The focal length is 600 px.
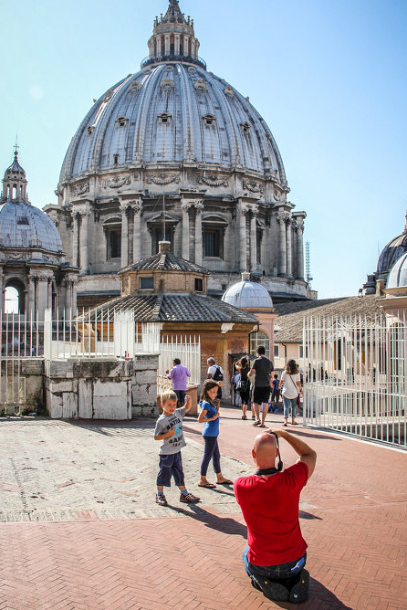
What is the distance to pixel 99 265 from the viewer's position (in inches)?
2121

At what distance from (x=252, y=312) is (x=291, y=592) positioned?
30.8 m

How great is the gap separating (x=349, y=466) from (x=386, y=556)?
372 centimetres

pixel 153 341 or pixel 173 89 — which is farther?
pixel 173 89

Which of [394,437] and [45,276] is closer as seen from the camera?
[394,437]

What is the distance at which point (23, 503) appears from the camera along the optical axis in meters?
6.90

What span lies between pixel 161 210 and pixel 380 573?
4832 centimetres

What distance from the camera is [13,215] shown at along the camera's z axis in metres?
39.6

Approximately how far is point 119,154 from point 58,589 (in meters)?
54.1

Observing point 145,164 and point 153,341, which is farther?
point 145,164

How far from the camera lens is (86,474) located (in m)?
8.18

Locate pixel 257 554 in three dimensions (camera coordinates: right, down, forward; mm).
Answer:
(427, 1960, 4779)

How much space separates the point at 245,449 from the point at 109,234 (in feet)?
151

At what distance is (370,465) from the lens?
948 centimetres

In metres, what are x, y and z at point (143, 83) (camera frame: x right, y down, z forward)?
(-6.12, -22.65, 60.69)

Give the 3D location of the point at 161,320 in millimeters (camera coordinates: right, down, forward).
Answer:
(-1532, 570, 21684)

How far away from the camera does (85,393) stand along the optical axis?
41.1ft

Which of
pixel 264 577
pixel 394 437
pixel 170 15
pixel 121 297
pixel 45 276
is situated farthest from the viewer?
pixel 170 15

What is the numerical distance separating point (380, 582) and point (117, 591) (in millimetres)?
2189

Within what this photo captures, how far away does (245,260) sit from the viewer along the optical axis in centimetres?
5250

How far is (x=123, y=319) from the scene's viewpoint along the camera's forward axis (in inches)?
553

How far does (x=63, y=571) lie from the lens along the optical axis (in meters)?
5.21

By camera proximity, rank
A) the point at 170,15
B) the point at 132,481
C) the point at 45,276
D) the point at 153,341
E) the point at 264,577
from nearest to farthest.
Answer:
the point at 264,577
the point at 132,481
the point at 153,341
the point at 45,276
the point at 170,15
